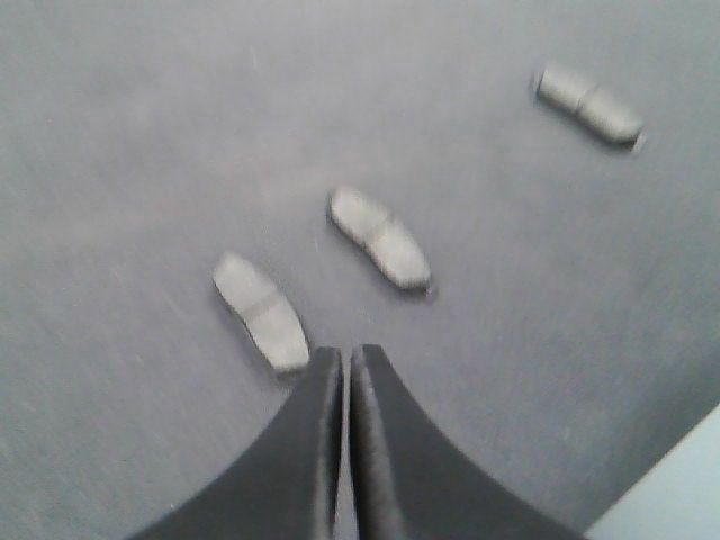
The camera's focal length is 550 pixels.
Prompt: What's the camera depth reading for point (200, 461) in centimetres? No need to be exact. Leave out the unit.
Response: 33

Prompt: What's the camera depth reading for point (168, 243) in centimetres? No need to be exact. Leave out the unit.
Response: 42

Prompt: What's the camera depth reading for point (106, 42) in centimetres? No need to be exact. Leave out the unit.
Response: 57

